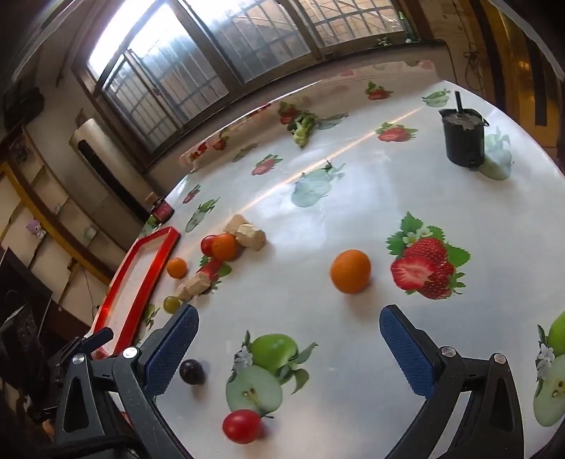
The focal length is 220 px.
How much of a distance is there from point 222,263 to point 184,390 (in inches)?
7.02

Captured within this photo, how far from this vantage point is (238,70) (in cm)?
118.2

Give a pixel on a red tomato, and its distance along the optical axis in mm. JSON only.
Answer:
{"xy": [242, 425], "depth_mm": 114}

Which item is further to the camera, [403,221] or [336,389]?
[403,221]

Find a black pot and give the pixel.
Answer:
(463, 139)

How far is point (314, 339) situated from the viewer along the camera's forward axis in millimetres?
168

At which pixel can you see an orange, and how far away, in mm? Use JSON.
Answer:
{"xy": [350, 271], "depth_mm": 159}

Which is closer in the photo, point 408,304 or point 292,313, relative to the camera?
point 408,304

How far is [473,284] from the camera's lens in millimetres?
125

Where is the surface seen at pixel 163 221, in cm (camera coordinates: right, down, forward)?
(-35.7, -6.3, 54.7)

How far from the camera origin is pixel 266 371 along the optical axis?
0.544ft

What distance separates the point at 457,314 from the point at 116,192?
235.5 centimetres

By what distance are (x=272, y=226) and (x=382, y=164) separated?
17.6 cm

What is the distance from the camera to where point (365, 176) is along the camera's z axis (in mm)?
269

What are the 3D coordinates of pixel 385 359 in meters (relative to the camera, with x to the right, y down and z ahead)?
(0.071, 0.084, 0.130)

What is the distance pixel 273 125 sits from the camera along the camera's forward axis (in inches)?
23.57

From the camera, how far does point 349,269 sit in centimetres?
16.0

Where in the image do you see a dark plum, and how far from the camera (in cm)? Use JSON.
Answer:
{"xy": [191, 371], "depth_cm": 17.5}

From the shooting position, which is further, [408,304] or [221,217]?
[221,217]

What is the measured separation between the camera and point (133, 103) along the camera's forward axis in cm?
145.6

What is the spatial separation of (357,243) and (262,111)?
1.689 ft
